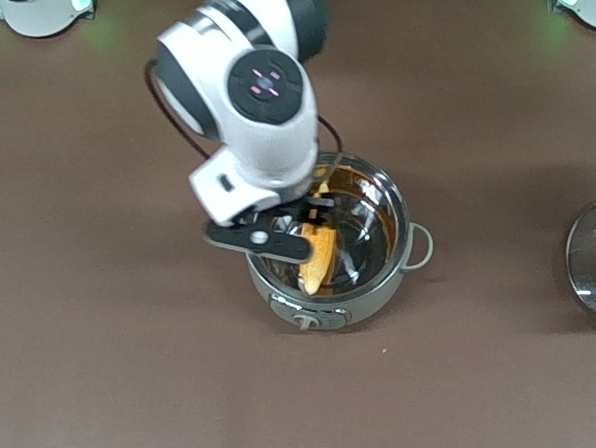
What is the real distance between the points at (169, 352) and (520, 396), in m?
0.533
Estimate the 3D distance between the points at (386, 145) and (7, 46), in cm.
71.7
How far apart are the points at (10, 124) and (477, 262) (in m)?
0.833
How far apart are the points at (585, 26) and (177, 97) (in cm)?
92.1
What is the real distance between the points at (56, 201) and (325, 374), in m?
0.529
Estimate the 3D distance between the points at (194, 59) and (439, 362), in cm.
62.8
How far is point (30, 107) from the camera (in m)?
1.233
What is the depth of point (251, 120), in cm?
58.1
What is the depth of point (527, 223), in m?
1.137
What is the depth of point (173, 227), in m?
1.146
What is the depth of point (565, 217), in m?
1.136
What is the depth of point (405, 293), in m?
1.089
